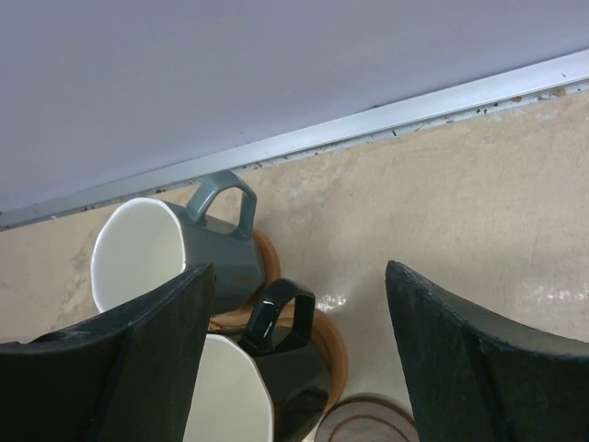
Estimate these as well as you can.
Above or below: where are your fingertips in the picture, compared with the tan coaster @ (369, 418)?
above
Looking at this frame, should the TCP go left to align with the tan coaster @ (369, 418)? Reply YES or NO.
NO
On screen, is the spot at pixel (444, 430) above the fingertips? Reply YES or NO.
NO
